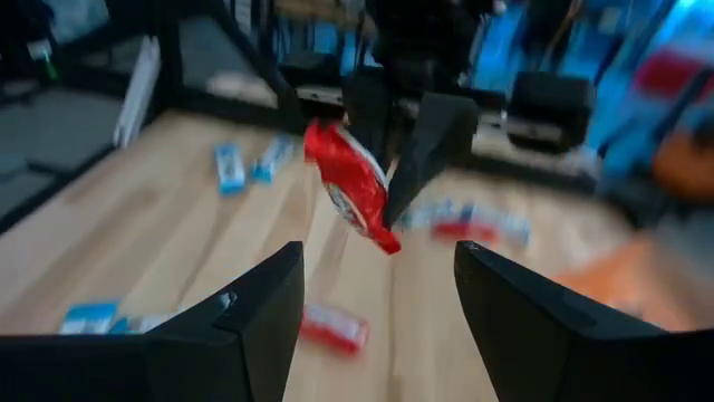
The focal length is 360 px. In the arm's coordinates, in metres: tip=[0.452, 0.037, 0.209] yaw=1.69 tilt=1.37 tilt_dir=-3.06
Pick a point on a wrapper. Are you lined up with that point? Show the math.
Wrapper: pixel (355, 194)
Spot straight below the gripper: below the picture
Gap right in the picture ≈ -0.007 m
Gap up in the picture ≈ 0.064 m
Picture right, in the arm's axes = (cos(yaw), sin(yaw)) = (cos(1.69), sin(1.69)) = (-0.119, 0.993)
Picture up, in the arm's axes = (-sin(yaw), cos(yaw)) = (-0.993, -0.119)
Move = gap right × picture right + gap up × picture up = -0.007 × (-0.119, 0.993) + 0.064 × (-0.993, -0.119) = (-0.063, -0.015) m
New position = tip + move = (0.452, 0.037) + (-0.063, -0.015) = (0.389, 0.022) m
Length of the move = √((-0.063)² + (-0.015)²) = 0.065 m
Lined up (within 0.02 m)? 0.065 ≥ 0.02, so no
